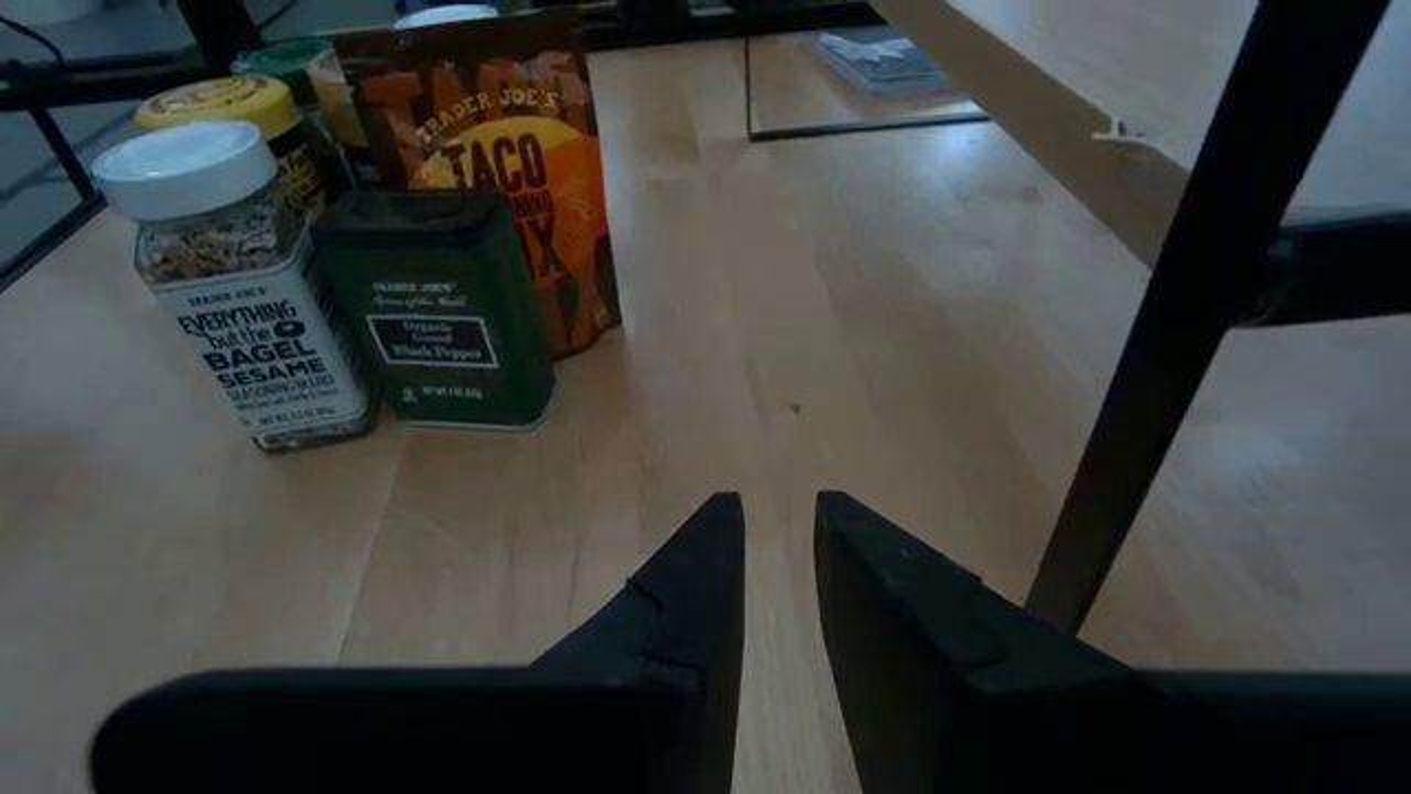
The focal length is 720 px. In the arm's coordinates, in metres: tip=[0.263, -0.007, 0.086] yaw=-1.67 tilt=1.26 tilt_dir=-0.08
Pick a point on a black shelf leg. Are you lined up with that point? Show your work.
Black shelf leg: at (1310, 36)
Spot straight below the gripper: (779, 792)
Error right in the image ≈ 0.040 m
Error up in the image ≈ -0.015 m, ignoring height (the point only appears above the landing spot because of the viewpoint)
Image right, in the arm's axes = (cos(yaw), sin(yaw)) = (cos(-1.67), sin(-1.67)) = (-0.099, -0.995)
Image up, in the arm's axes = (-sin(yaw), cos(yaw)) = (0.995, -0.099)
Move = error right × image right + error up × image up = 0.040 × (-0.099, -0.995) + (-0.015) × (0.995, -0.099) = (-0.019, -0.038) m
Target = tip + move = (0.263, -0.007) + (-0.019, -0.038) = (0.244, -0.045) m
Distance to move = √((-0.019)² + (-0.038)²) = 0.042 m
Lined up (within 0.02 m)? 0.042 ≥ 0.02, so no
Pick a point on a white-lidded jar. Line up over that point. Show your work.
White-lidded jar: at (223, 261)
Spot straight below the gripper: (779, 792)
Error right in the image ≈ -0.160 m
Error up in the image ≈ 0.120 m
Image right, in the arm's axes = (cos(yaw), sin(yaw)) = (cos(-1.67), sin(-1.67)) = (-0.099, -0.995)
Image up, in the arm's axes = (-sin(yaw), cos(yaw)) = (0.995, -0.099)
Move = error right × image right + error up × image up = -0.160 × (-0.099, -0.995) + 0.120 × (0.995, -0.099) = (0.135, 0.147) m
Target = tip + move = (0.263, -0.007) + (0.135, 0.147) = (0.398, 0.140) m
Distance to move = √(0.135² + 0.147²) = 0.200 m
Lined up already (within 0.02 m)? 0.200 ≥ 0.02, so no
